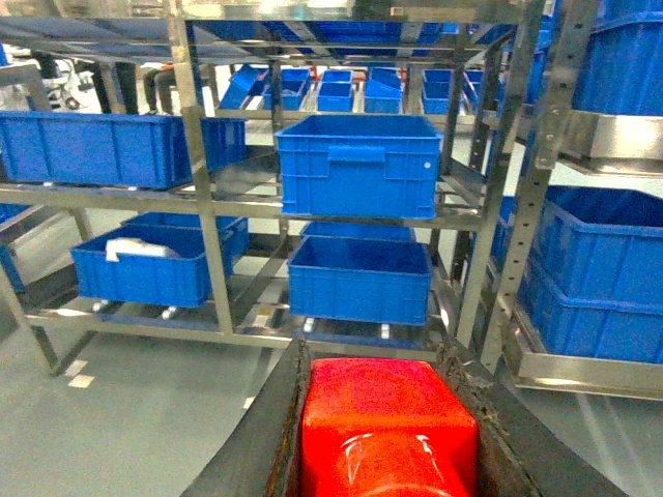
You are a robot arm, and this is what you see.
Question: Estimate depth: the red block at (x=387, y=424). (Unit: millimeters) No need to be exact.
Answer: 71

Question: Estimate depth: the surface at (x=215, y=181). (Unit: millimeters) No need to be exact.
Answer: 1000

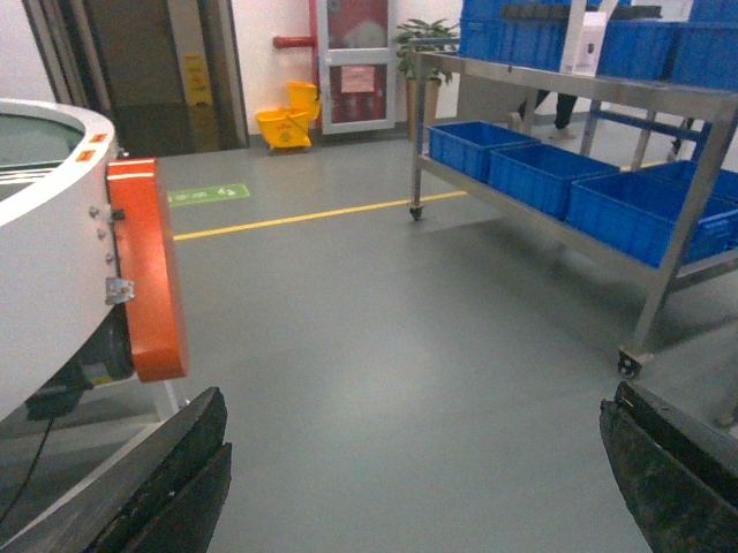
Question: Estimate depth: the surface at (x=633, y=361). (Unit: millimeters) No need to be exact.
Answer: 1520

Question: Estimate depth: the surface at (x=612, y=434). (Unit: millimeters) No need to be exact.
Answer: 96

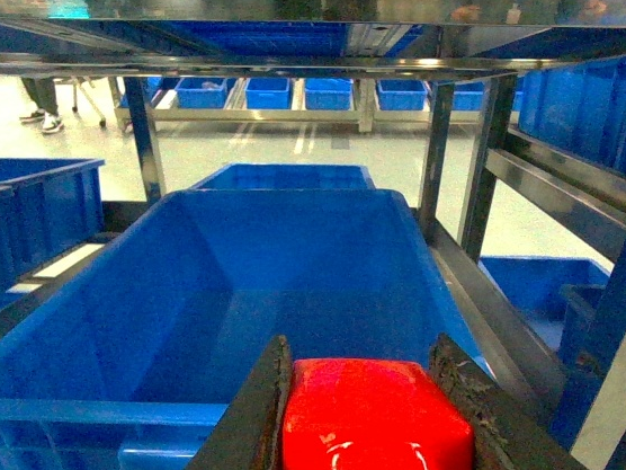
Question: Estimate depth: the red block at (x=375, y=432). (Unit: millimeters) No need to be exact.
Answer: 69

Question: Estimate depth: the dark blue crate at (x=235, y=307). (Unit: millimeters) No need to be exact.
Answer: 662

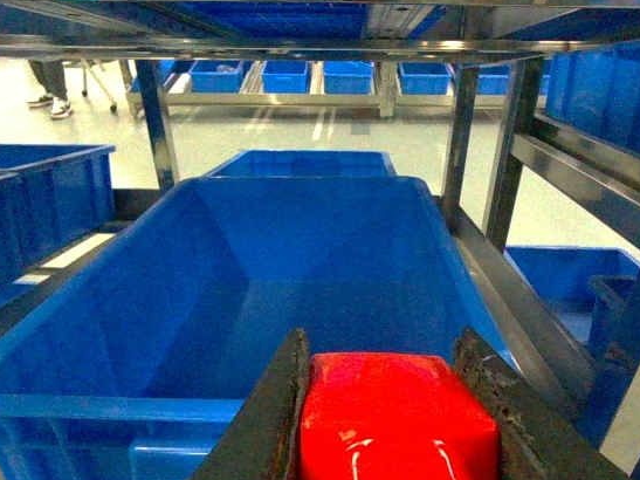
Question: Estimate depth: the shelf at (x=504, y=172). (Unit: millimeters) No need to be exact.
Answer: 977

Question: Estimate depth: the blue crate at (x=252, y=287). (Unit: millimeters) No need to be exact.
Answer: 696

